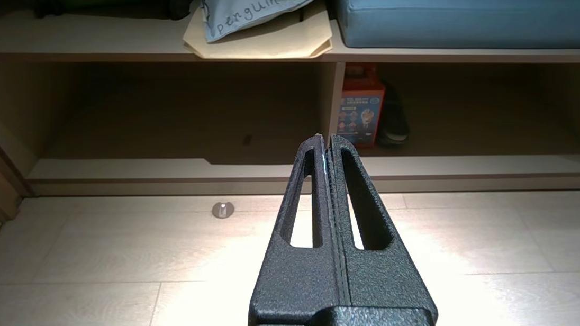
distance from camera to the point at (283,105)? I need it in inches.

44.8

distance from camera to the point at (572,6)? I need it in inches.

26.0

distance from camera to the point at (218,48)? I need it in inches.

26.5

